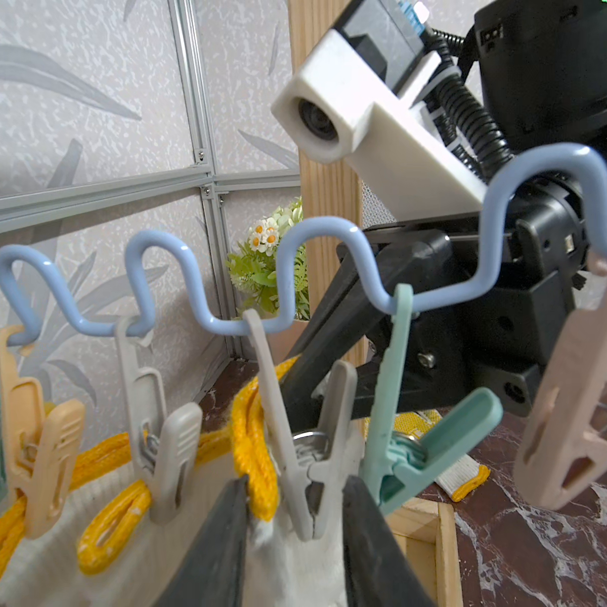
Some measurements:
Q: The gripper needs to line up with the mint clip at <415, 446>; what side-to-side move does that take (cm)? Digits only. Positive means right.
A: 4
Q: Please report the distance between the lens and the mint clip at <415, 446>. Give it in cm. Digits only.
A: 11
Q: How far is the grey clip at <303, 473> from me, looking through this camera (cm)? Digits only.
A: 11
